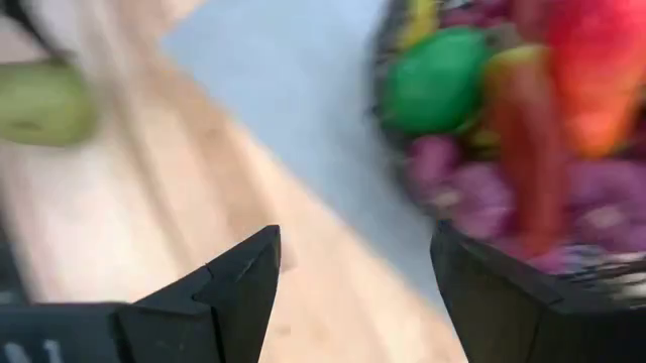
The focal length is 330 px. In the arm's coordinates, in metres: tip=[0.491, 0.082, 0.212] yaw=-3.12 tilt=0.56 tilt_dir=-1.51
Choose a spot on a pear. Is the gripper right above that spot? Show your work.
Pear: pixel (47, 110)
Spot straight below the gripper: (340, 245)
Gap right in the image ≈ -0.253 m
Gap up in the image ≈ 0.112 m
Image right, in the arm's axes = (cos(yaw), sin(yaw)) = (cos(-3.12), sin(-3.12)) = (-1.000, -0.022)
Image up, in the arm's axes = (-sin(yaw), cos(yaw)) = (0.022, -1.000)
Move = gap right × image right + gap up × image up = -0.253 × (-1.000, -0.022) + 0.112 × (0.022, -1.000) = (0.255, -0.106) m
New position = tip + move = (0.491, 0.082) + (0.255, -0.106) = (0.746, -0.024) m
Distance to move = √(0.255² + (-0.106)²) = 0.276 m
Lined up (within 0.02 m)? 0.276 ≥ 0.02, so no
